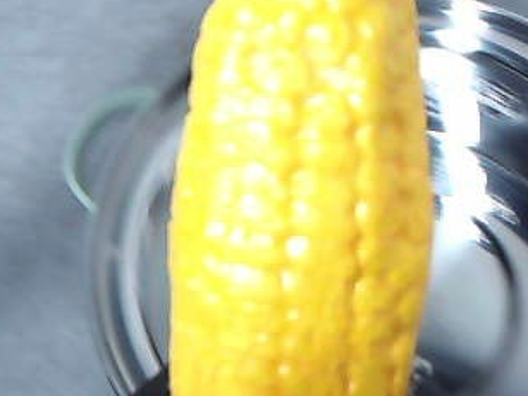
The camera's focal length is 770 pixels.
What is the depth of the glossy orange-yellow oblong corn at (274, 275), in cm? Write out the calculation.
Real span ≈ 3.5 cm
Endpoints: (169, 272), (427, 280)
Apparent span = √((427 − 169)² + (280 − 272)²) = 258 px
Depth = focal length × real span / apparent span = 770 × 3.5 / 258 = 10.4 cm
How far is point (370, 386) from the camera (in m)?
0.10
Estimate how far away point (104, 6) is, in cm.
58.1
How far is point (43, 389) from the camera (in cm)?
45.5
